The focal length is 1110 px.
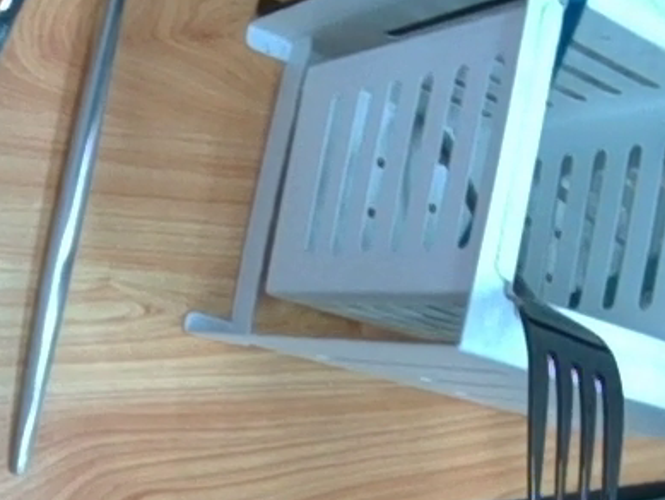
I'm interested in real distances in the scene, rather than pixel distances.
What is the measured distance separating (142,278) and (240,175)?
0.052 m

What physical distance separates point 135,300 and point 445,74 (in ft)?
0.399

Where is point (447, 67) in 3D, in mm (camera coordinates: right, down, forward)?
(29, -48, 320)

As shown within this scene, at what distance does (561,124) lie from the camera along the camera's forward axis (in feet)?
1.254

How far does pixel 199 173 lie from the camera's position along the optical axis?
38.0cm

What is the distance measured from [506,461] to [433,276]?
0.615ft

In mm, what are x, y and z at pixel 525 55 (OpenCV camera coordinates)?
(45, -46, 288)

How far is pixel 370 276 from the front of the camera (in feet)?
1.086

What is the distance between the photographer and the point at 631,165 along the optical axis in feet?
1.184

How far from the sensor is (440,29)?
1.080 feet

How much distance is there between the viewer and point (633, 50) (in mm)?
325

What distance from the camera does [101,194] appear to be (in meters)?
0.357

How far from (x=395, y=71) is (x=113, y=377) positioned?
130 millimetres

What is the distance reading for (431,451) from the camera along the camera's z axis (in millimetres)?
445

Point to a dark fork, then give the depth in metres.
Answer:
[568,396], 0.285 metres
